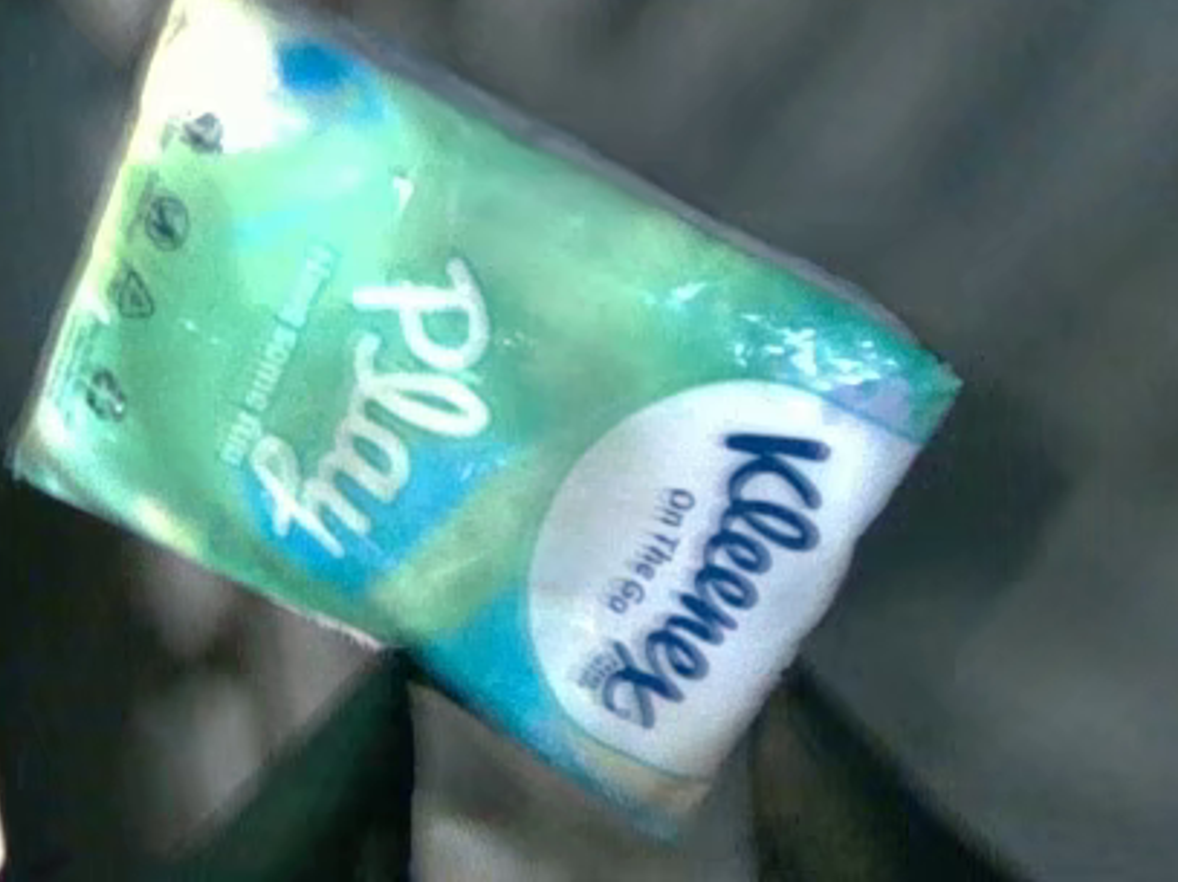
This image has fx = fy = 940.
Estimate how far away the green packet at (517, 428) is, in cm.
7.8
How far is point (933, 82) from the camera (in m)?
0.10
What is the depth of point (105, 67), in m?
0.11
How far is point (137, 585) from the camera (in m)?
0.11
